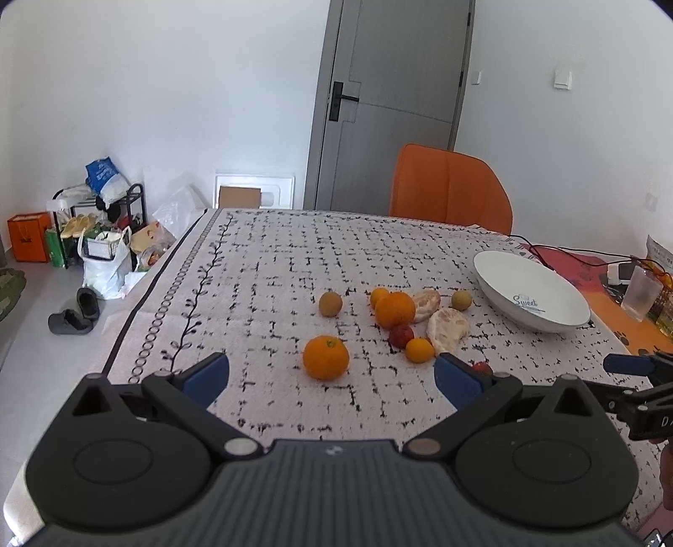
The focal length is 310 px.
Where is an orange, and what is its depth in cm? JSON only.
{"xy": [326, 357], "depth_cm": 24.3}
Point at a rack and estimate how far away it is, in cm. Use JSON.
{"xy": [136, 192], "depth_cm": 153.8}
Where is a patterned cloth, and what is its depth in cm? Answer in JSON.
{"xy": [242, 285], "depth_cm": 35.2}
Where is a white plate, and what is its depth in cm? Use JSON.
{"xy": [524, 289], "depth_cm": 43.8}
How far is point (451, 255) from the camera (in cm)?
51.7
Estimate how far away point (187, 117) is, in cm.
144.9
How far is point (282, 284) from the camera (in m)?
0.36
